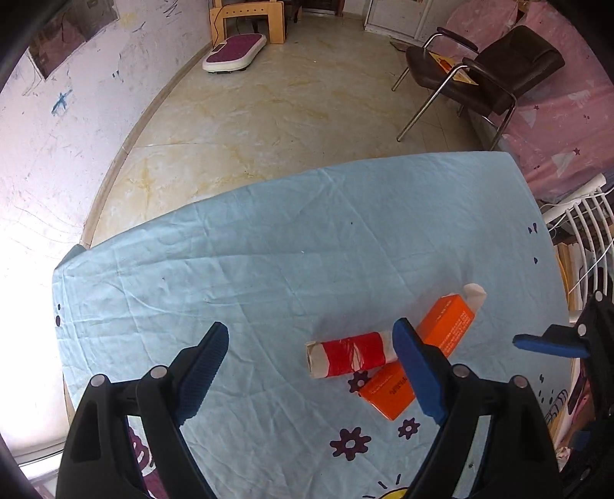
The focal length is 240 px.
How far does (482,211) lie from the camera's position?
0.17 m

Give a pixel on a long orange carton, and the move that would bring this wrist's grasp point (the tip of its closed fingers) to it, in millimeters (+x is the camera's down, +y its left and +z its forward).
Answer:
(445, 332), offset (8, -84, -7)

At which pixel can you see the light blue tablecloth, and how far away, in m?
(269, 250), 0.143 m

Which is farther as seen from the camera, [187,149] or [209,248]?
[187,149]

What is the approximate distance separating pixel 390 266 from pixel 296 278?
0.06 meters

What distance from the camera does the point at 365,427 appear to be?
4.84 inches

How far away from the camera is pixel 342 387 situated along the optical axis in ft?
0.42

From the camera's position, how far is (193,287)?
5.24 inches

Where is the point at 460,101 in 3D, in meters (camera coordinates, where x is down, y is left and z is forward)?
(-0.773, -0.728, 0.758)

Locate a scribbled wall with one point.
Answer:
(58, 134)

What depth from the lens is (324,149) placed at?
1038 millimetres

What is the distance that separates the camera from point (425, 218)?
0.535 ft

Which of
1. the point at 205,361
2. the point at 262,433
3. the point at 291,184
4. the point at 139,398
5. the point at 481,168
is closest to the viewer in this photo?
the point at 139,398

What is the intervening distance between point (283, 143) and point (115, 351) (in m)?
1.11

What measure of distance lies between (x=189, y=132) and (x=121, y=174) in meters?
0.46

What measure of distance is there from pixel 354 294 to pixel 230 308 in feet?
0.25

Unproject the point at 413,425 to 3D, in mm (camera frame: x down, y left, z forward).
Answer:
(115, -74, 126)

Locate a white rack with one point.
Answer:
(587, 238)

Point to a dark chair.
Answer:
(480, 73)

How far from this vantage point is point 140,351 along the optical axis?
119 mm

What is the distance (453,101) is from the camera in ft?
3.97

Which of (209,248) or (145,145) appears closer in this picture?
(209,248)

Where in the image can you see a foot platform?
(234,52)
